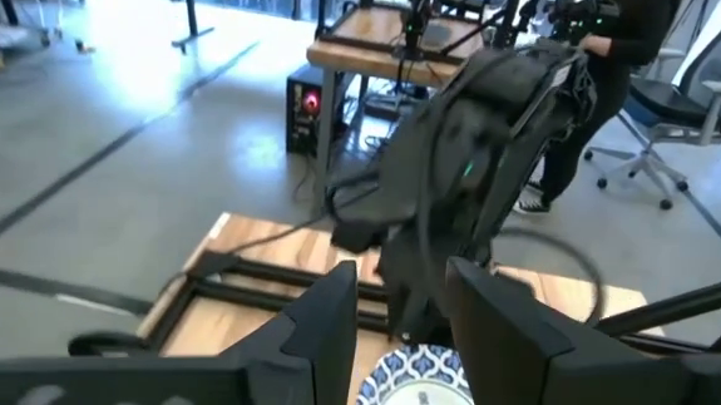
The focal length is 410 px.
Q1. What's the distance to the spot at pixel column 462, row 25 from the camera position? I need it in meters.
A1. About 1.99 m.

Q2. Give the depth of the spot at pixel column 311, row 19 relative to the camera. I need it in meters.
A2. About 4.84 m.

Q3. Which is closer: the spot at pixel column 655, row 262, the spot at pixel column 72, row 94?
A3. The spot at pixel column 655, row 262.

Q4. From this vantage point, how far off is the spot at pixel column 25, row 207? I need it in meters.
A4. About 1.95 m.

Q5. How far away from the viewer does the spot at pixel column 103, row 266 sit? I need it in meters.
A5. About 1.70 m.

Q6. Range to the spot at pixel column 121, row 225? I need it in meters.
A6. About 1.92 m.

